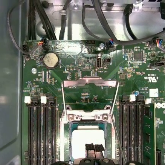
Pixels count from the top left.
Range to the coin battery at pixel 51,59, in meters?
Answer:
about 0.203 m
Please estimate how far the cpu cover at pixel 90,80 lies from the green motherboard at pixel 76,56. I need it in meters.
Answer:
about 0.071 m
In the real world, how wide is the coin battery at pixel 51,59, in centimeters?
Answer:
about 2.3 cm
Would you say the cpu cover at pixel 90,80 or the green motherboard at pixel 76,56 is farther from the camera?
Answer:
the green motherboard
